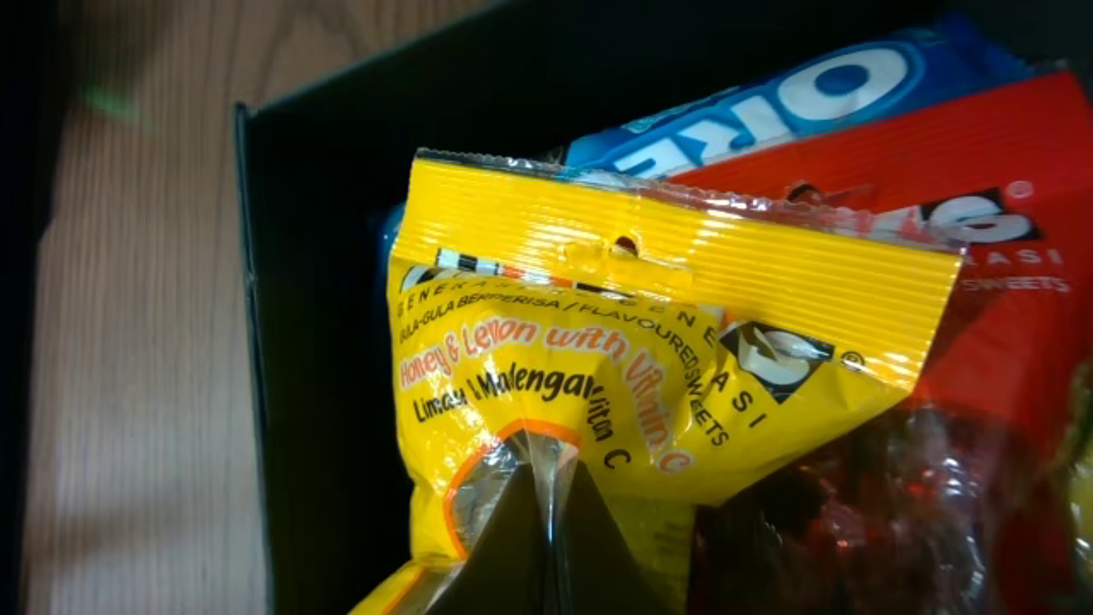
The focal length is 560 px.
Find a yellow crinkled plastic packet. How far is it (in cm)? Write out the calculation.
Pixel: (658, 332)
Endpoints: (393, 382), (857, 425)
Span in the image = √((857 - 393)² + (425 - 382)²) = 466 px
Physical span ≈ 8.2 cm
Depth = focal length · physical span / span in the image = 560 · 8.2 / 466 = 9.9 cm
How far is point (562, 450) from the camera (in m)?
0.09
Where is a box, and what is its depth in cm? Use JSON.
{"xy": [549, 69], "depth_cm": 14.2}
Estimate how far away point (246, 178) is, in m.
0.13
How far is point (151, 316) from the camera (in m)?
0.24
